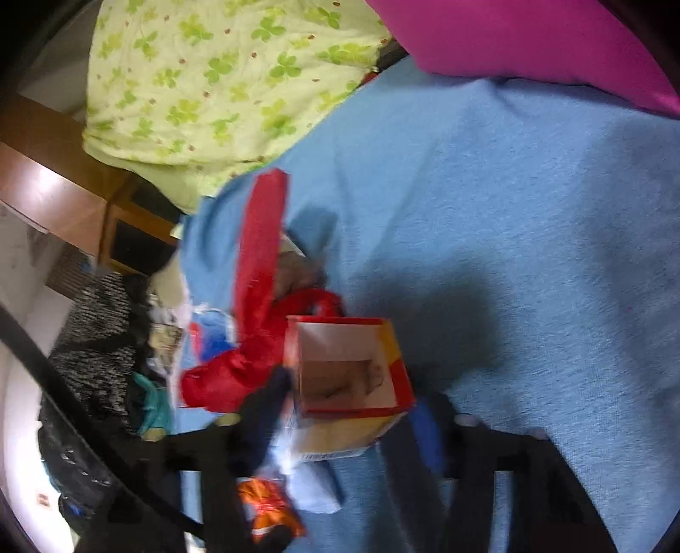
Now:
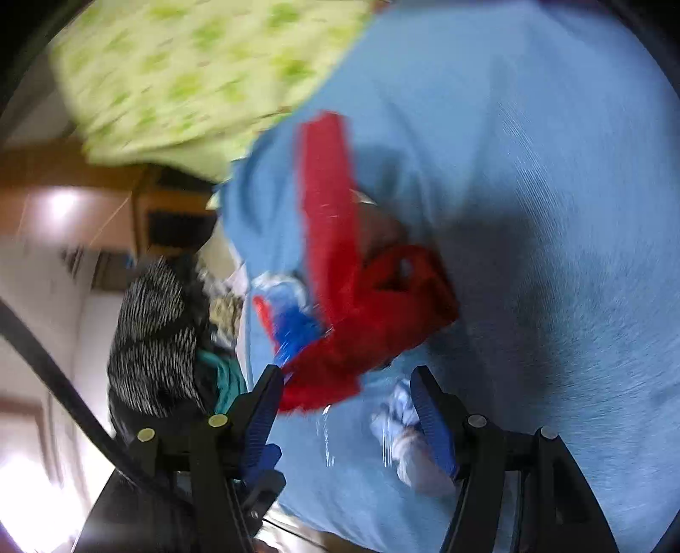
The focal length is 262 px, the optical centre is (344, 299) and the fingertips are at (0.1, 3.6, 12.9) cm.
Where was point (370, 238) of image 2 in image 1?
[290, 279]
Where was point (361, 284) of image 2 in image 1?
[271, 312]
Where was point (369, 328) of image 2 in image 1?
[270, 347]
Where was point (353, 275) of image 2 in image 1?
[266, 303]
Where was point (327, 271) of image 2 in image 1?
[245, 298]
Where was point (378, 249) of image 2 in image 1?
[294, 289]
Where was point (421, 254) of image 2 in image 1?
[332, 300]
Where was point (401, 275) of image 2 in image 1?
[311, 313]
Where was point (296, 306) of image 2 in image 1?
[224, 335]
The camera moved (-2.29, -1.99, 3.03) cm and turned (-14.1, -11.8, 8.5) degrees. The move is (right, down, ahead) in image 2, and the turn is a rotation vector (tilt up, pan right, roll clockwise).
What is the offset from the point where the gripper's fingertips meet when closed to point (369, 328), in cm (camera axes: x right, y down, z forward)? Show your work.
Same point in image 1: (270, 347)
Lens distortion: small
With the camera's turn undone = (270, 347) rotated by (14.1, 11.8, -8.5) degrees = (329, 287)
Parallax in y = 287 - 328 = -41 px
Pixels from centre = 287 - 299 = -12 px
Depth = (focal length · move down - pixels from centre · move ahead) / parallax = (262 · (-1.99) - (-12) · 3.03) / (-41) = (-521.38 - (-36.36)) / (-41) = -485.02 / (-41) = 11.8 cm
Right of the camera = (x - centre x) · depth / focal length = (369 - 344) · 11.8 / 262 = 1.1 cm
Down from the camera = (y - centre y) · depth / focal length = (328 - 299) · 11.8 / 262 = 1.3 cm
Offset = (right, down, depth) - fingertips = (1.1, 1.3, 11.8) - (0.1, 3.6, 12.9) = (1.0, -2.3, -1.1) cm
Between the fingers? no
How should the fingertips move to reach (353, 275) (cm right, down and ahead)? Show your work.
Same point in image 1: (266, 303)
Lens distortion: too large to triangulate
Depth by eye ≈ 12.2 cm
Right of the camera = (x - centre x) · depth / focal length = (353 - 344) · 12.2 / 262 = 0.4 cm
Down from the camera = (y - centre y) · depth / focal length = (275 - 299) · 12.2 / 262 = -1.1 cm
Offset = (right, down, depth) - fingertips = (0.4, -1.1, 12.2) - (0.1, 3.6, 12.9) = (0.3, -4.7, -0.7) cm
Between the fingers? no
